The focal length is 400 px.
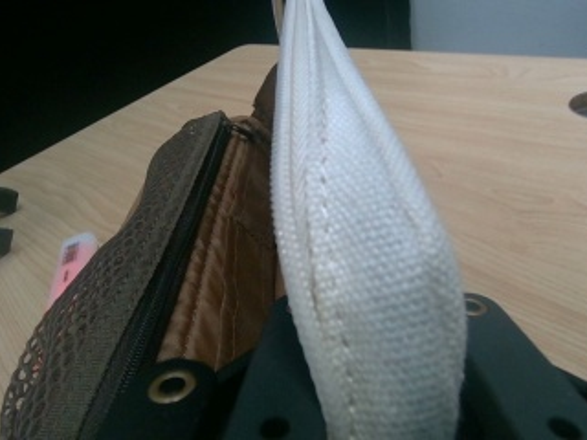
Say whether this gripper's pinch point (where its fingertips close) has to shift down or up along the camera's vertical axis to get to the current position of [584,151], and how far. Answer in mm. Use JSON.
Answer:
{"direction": "up", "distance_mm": 56}

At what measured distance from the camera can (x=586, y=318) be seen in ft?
0.560

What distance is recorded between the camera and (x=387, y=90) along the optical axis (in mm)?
408

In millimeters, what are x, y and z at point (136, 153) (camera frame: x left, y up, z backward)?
(169, 73, -449)

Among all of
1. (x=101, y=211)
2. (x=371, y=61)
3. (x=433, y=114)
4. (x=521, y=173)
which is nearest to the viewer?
(x=521, y=173)

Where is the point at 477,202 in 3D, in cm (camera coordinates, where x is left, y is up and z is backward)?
(-11.9, 1.1, -24.7)

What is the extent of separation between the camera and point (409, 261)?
62 mm

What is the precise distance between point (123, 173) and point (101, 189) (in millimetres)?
28

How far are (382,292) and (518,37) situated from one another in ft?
6.241

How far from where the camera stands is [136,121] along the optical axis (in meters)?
0.528

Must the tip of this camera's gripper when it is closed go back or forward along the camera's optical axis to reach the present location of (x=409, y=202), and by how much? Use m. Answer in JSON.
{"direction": "back", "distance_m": 0.044}

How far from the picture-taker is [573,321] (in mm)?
171

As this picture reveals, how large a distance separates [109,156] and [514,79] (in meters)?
0.430

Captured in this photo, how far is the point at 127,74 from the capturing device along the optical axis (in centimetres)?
68.7

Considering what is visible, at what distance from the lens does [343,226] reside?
0.217ft

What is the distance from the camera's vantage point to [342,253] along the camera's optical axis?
0.064 metres

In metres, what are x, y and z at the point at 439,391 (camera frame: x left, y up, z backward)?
(-0.022, -0.026, -0.059)

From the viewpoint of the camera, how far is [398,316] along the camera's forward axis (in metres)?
0.060

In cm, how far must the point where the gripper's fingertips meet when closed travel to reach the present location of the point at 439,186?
18.1

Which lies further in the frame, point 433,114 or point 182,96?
point 182,96

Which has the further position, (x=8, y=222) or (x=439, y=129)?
(x=8, y=222)

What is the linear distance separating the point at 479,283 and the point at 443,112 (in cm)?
19.5

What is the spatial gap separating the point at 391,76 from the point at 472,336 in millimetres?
412

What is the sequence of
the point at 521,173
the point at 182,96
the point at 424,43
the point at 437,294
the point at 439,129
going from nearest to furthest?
the point at 437,294 → the point at 521,173 → the point at 439,129 → the point at 182,96 → the point at 424,43

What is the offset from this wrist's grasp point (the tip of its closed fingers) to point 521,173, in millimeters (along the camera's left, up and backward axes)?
(-136, 40, -145)

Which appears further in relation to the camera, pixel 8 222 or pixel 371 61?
pixel 371 61
